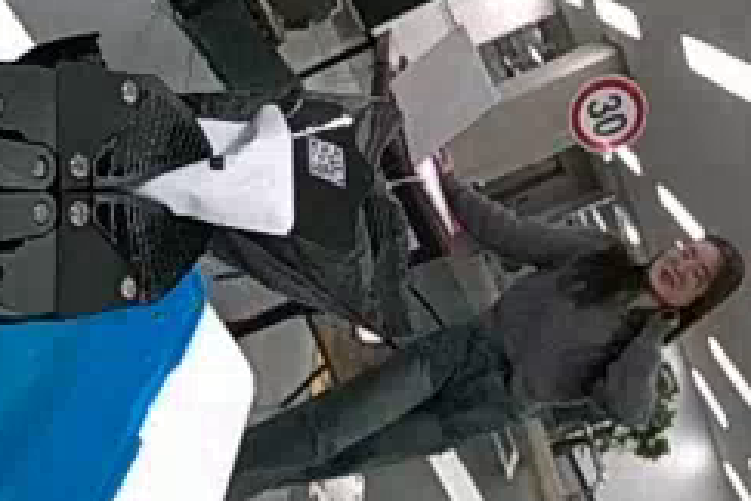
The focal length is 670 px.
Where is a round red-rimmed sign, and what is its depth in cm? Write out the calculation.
Position in the image: (610, 103)
Opposite edges: (570, 112), (647, 112)
Apparent size = 647 - 570 = 77 px
Physical size ≈ 43.7 cm
Depth = focal length * physical size / apparent size = 670 * 43.7 / 77 = 380.2 cm
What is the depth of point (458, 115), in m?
1.476
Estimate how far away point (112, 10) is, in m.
2.686
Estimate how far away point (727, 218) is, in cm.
515.7
